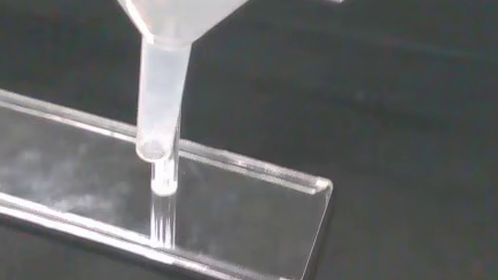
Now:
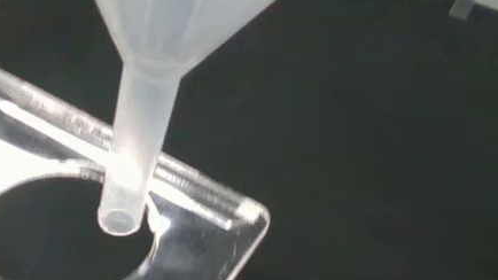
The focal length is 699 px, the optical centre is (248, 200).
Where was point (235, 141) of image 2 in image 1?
[269, 15]
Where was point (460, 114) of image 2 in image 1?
out of view
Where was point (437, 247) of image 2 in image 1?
[441, 62]
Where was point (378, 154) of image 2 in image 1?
[378, 12]
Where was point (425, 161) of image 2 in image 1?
[414, 13]
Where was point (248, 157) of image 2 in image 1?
[282, 24]
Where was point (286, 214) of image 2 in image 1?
[325, 54]
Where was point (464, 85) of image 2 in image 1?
out of view
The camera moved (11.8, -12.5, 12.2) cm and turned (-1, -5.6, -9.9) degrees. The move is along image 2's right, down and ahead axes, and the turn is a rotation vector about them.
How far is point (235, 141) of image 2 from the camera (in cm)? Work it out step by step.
In image 1: (269, 15)
Lens distortion: small
Without the rotation = (269, 15) rotated by (1, 5.6, 9.9) degrees = (371, 12)
Parallax in x = 371 - 235 = 136 px
Pixels from centre = 371 - 248 = 123 px
Depth = (focal length * move right - pixels from centre * move ahead) / parallax = (699 * 11.8 - 123 * 12.2) / 136 = (8248.2 - 1500.6) / 136 = 6747.6 / 136 = 49.6 cm
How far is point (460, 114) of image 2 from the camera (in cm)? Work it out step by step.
In image 1: out of view, so can't triangulate
Depth by eye: about 57.6 cm
